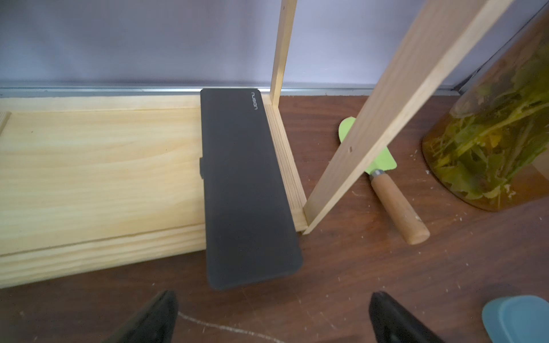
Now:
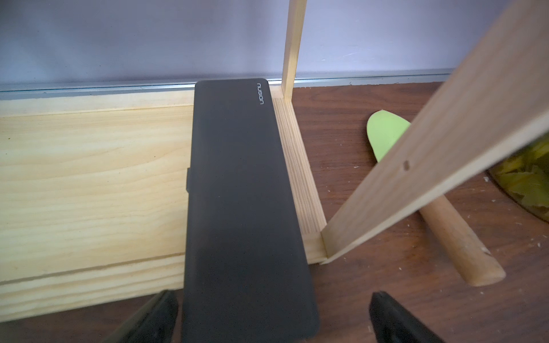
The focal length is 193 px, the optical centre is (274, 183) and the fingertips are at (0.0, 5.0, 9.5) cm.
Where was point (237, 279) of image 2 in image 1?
[245, 237]
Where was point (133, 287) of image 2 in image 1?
[160, 248]
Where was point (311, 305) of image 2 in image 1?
[298, 253]
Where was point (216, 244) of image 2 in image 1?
[227, 214]
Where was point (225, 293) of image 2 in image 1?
[237, 247]
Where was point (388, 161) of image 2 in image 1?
[345, 148]
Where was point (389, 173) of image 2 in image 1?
[346, 156]
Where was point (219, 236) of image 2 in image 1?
[229, 208]
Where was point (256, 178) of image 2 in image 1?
[254, 166]
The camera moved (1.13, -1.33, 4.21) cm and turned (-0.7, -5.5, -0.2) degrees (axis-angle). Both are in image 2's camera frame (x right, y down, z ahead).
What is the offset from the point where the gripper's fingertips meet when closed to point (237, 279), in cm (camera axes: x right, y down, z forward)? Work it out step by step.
In image 1: (245, 237)
Lens distortion: small
Corrected for the turn = (245, 237) rotated by (0.7, 5.5, 0.2) degrees = (264, 234)
Shift in y = 234 − 279 = -45 px
Pixels from centre = 234 − 183 = 51 px
Depth = (focal length × move down − pixels from centre × move ahead) ÷ shift = (193 × (-1.33) − 51 × 4.21) ÷ (-45) = (-256.69 − 214.71) ÷ (-45) = -471.4 ÷ (-45) = 10.5 cm
Right of the camera ≈ -2.0 cm
Down from the camera ≈ 4.9 cm
From the fingertips = (right, down, depth) − fingertips = (-2.0, 4.9, 10.5) − (0.0, 5.0, 9.5) = (-2.0, -0.1, 1.0) cm
Between the fingers? maybe
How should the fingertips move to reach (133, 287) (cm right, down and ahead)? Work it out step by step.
In image 1: (160, 248)
Lens distortion: small
Corrected for the turn = (160, 248) rotated by (0.7, 5.5, 0.2) degrees = (184, 242)
Shift in x = 184 − 133 = 51 px
Pixels from centre = 184 − 274 = -90 px
Depth = (focal length × move right − pixels from centre × move ahead) ÷ shift = (193 × 1.13 − (-90) × 4.21) ÷ 51 = (218.09 − (-378.9)) ÷ 51 = 596.99 ÷ 51 = 11.7 cm
Right of the camera ≈ -8.6 cm
Down from the camera ≈ 5.9 cm
From the fingertips = (right, down, depth) − fingertips = (-8.6, 5.9, 11.7) − (0.0, 5.0, 9.5) = (-8.6, 0.9, 2.2) cm
Between the fingers? no
